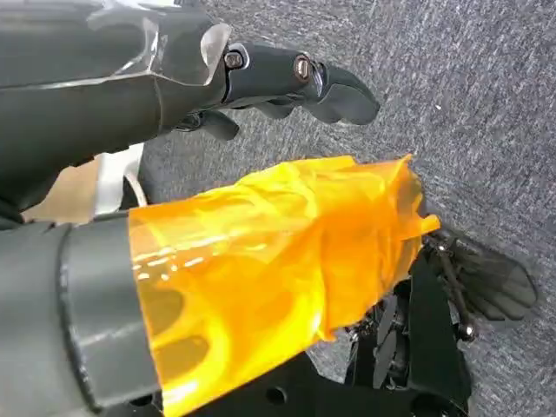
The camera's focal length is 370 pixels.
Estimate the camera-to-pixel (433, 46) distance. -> Roughly 37cm.
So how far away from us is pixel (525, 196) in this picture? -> It's 34cm away.
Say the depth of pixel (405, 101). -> 40cm.
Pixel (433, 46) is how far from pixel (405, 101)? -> That's roughly 6cm.
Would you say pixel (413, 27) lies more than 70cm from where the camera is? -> No
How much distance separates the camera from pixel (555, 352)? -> Roughly 34cm.
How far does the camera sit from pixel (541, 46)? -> Pixel (541, 46) sits about 32cm away.
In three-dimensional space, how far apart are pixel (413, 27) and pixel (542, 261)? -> roughly 26cm
